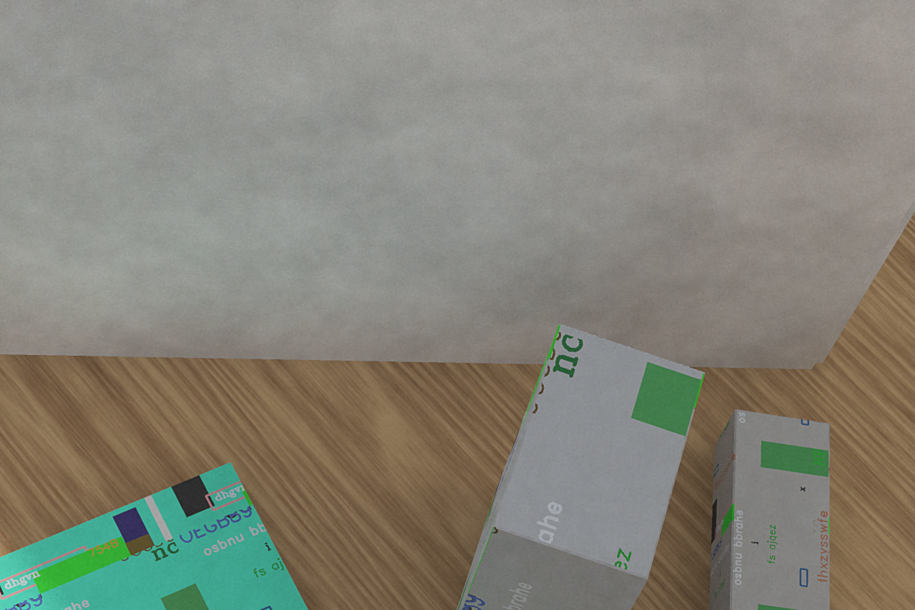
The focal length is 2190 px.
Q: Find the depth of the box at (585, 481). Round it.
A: 0.87 meters.
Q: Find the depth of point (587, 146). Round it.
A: 0.92 meters.
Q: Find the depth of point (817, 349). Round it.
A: 1.10 meters.
